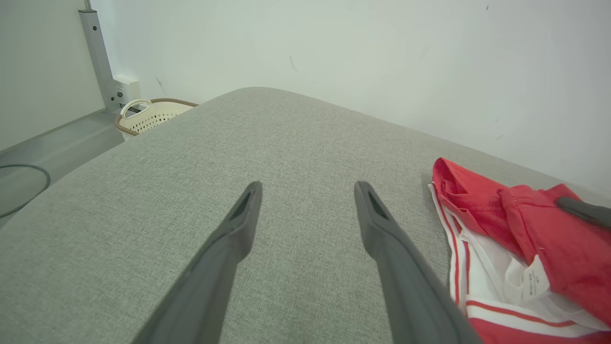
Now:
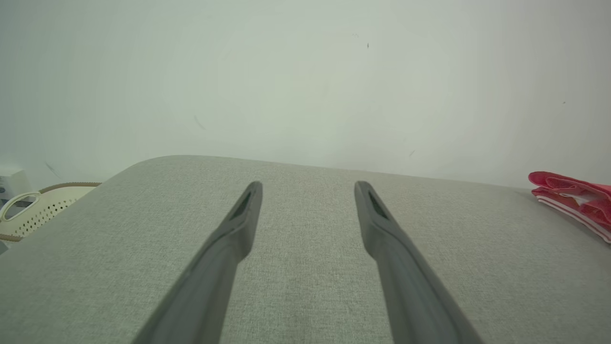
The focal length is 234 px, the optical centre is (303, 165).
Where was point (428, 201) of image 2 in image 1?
[520, 180]
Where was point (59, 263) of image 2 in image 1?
[198, 143]
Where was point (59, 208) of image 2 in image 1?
[162, 119]
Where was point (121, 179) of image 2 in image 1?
[233, 96]
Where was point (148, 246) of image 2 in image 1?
[266, 147]
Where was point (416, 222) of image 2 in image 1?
hidden
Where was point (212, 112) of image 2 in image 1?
[308, 54]
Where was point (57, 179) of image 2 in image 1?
[163, 94]
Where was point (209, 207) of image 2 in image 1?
[311, 131]
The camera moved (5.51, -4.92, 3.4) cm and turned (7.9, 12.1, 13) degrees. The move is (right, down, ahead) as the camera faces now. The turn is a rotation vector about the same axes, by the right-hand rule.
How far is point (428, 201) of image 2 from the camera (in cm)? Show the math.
In image 1: (520, 180)
Lens distortion: too large to triangulate
Depth by eye ≈ 36.9 cm
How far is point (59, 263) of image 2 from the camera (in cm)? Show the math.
In image 1: (198, 143)
Lens distortion: too large to triangulate
Depth by eye ≈ 21.1 cm
